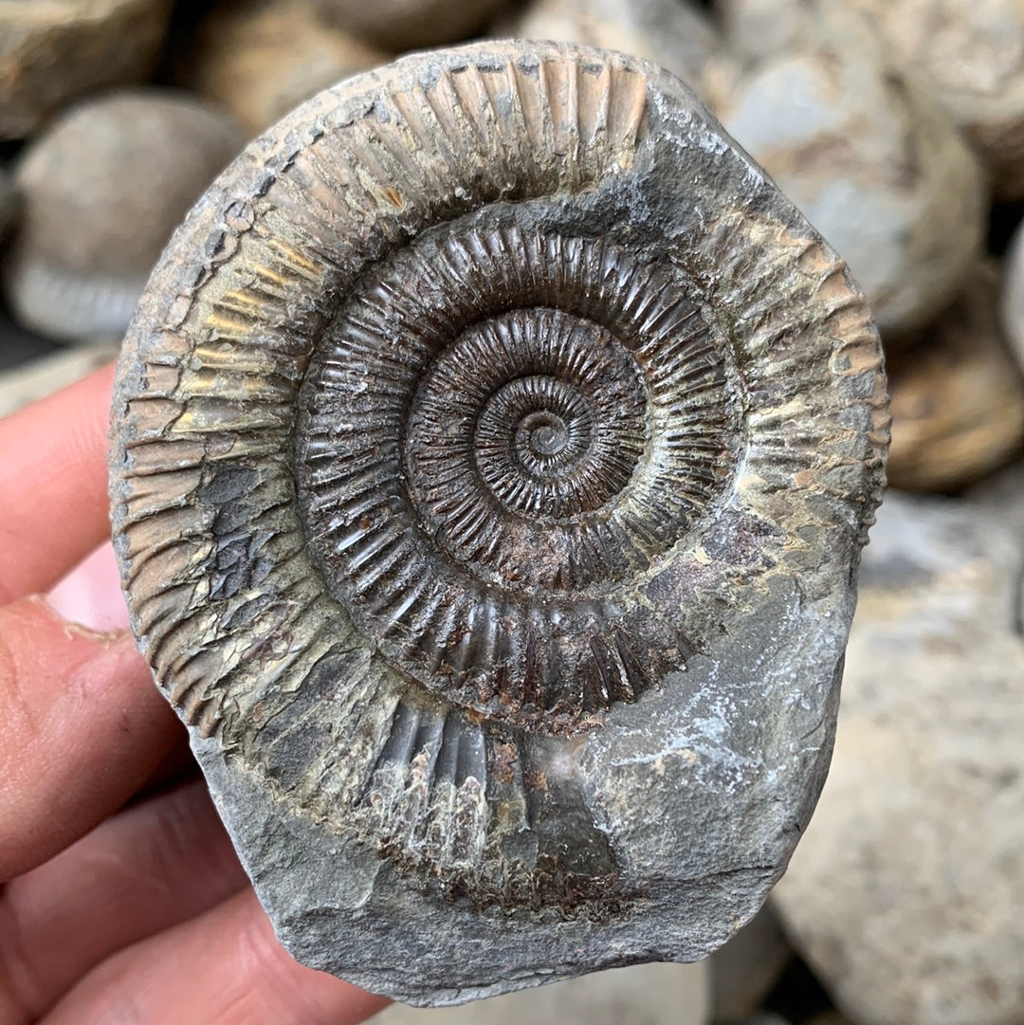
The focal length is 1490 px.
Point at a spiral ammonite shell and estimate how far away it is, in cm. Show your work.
Location: (500, 517)
Opposite edges: (492, 43), (514, 983)
Span in pixels = √((514 - 492)² + (983 - 43)²) = 940 px
Actual span ≈ 8.5 cm
Distance = focal length × actual span / span in pixels = 1490 × 8.5 / 940 = 13.5 cm
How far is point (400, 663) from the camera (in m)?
0.14
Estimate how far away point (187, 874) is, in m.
0.18
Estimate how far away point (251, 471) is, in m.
0.13
